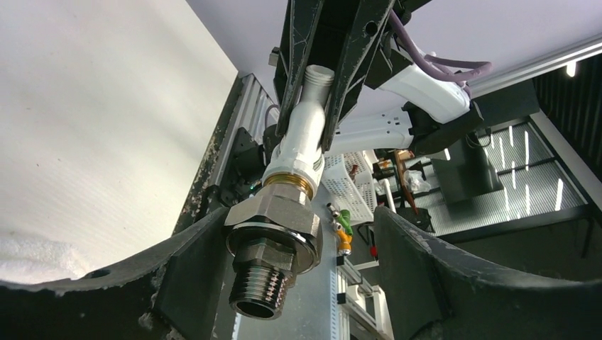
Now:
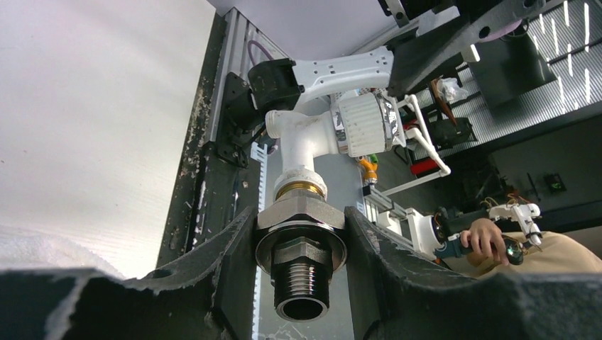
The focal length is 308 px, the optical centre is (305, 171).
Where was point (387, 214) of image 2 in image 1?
[356, 287]
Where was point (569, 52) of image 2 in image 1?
[513, 168]
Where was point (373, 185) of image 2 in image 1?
[346, 256]
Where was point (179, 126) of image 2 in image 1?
[192, 164]
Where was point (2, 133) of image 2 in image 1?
[45, 139]
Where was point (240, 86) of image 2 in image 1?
[248, 141]
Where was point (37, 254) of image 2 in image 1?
[59, 260]
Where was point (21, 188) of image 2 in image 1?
[46, 194]
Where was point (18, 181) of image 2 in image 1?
[46, 186]
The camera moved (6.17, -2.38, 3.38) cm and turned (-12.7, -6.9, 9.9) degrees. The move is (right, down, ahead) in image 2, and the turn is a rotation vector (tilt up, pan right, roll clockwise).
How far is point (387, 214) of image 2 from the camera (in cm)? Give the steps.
In image 1: (356, 287)
Lens distortion: small
With the camera's turn undone = (356, 287) rotated by (12.7, 6.9, -9.9) degrees = (404, 203)
Parallax in x = 404 - 387 = 17 px
Pixels from centre = 404 - 305 = 99 px
Depth = (focal length * move right - pixels from centre * move ahead) / parallax = (308 * 6.17 - 99 * 3.38) / 17 = (1900.36 - 334.62) / 17 = 1565.74 / 17 = 92.1 cm
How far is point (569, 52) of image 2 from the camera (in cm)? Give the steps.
In image 1: (513, 168)
Lens distortion: small
With the camera's turn undone = (513, 168) rotated by (12.7, 6.9, -9.9) degrees = (572, 50)
Parallax in x = 572 - 569 = 3 px, too small to triangulate
Depth by eye ≈ 342.6 cm
